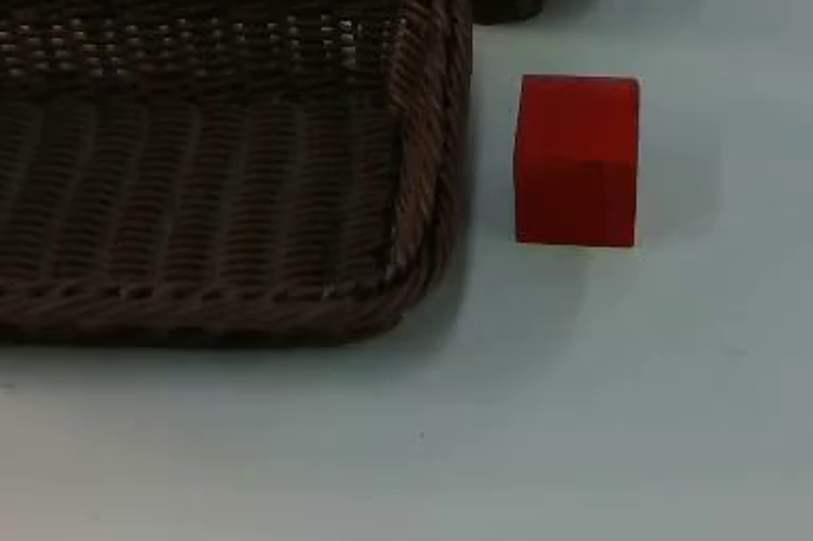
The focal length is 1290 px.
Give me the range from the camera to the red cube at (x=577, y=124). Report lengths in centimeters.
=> 49.7 centimeters
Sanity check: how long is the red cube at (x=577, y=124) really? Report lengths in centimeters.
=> 6.6 centimeters
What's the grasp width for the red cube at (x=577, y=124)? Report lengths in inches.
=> 1.8 inches
